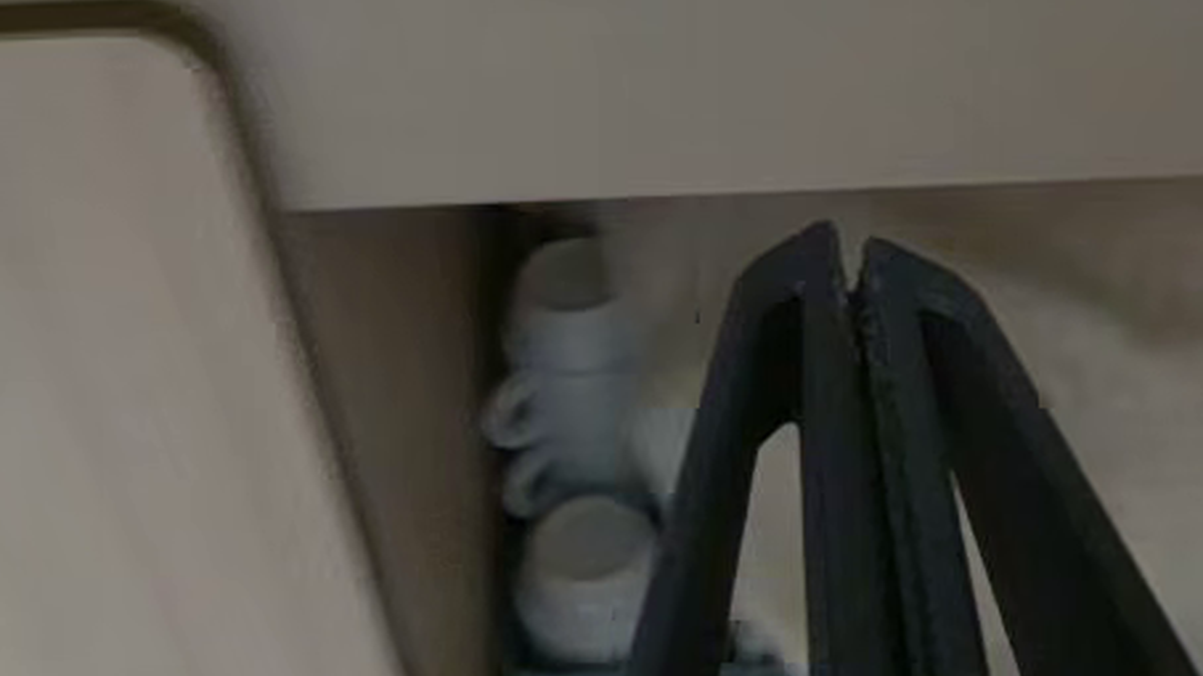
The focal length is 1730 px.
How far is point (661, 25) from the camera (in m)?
0.425
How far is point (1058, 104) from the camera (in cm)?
44.3
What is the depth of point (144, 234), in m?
0.460
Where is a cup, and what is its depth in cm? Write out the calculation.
Position in the image: (586, 552)
Opposite edges: (565, 664), (600, 498)
Apparent size = sqrt((600 - 565)^2 + (664 - 498)^2) = 170 px
True size: about 7.7 cm
Depth = focal length * true size / apparent size = 1730 * 7.7 / 170 = 78.4 cm
